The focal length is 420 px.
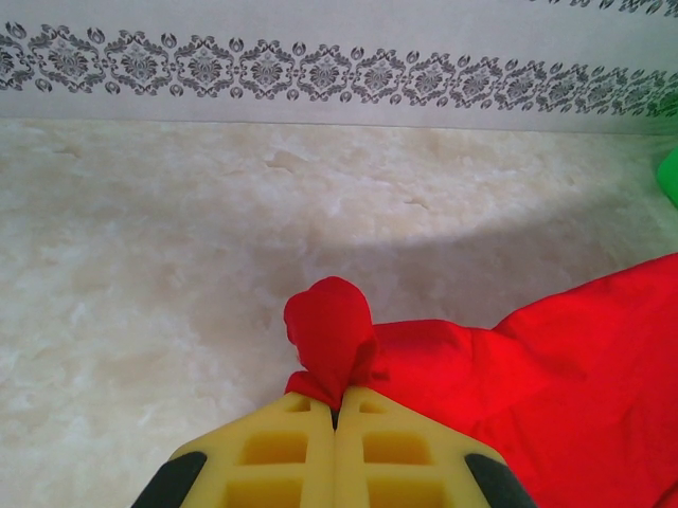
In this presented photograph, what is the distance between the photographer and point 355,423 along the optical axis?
7.4cm

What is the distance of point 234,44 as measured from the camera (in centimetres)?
38.8

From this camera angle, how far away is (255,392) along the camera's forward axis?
1.138ft

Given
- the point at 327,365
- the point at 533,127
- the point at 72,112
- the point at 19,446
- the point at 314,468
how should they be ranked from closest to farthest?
the point at 314,468
the point at 327,365
the point at 19,446
the point at 72,112
the point at 533,127

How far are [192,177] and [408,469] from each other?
0.42 meters

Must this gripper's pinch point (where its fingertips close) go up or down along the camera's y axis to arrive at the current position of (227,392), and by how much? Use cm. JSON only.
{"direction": "down", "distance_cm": 7.7}

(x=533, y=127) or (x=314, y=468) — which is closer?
(x=314, y=468)

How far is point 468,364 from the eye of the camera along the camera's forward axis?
0.971 feet

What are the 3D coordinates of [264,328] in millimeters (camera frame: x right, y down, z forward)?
(-60, 64, 373)

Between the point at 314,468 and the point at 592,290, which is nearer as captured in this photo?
the point at 314,468

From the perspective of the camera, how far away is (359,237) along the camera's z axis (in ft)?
1.43

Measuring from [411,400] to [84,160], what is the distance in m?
0.38

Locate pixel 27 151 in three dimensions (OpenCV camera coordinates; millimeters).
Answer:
(-300, -104, 406)

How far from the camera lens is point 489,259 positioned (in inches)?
17.92

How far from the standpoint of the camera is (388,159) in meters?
0.49

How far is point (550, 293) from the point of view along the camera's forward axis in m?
0.45

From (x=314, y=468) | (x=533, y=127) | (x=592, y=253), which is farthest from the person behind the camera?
(x=533, y=127)

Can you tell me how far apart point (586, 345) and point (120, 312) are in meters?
0.39

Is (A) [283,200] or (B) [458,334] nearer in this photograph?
(B) [458,334]

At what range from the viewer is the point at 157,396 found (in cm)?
33.1

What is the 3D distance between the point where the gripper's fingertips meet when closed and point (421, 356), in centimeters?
20.1

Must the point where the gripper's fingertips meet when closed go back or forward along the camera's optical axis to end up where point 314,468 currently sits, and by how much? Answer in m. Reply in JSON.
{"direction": "back", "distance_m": 0.033}

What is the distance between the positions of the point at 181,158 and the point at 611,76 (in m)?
0.51

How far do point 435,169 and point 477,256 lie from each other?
119 mm

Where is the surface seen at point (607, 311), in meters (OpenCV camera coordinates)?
(0.222, 0.044, 0.333)

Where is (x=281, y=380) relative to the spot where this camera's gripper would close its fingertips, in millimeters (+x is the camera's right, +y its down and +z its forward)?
(-44, 71, 262)

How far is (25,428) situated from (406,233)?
0.37 metres
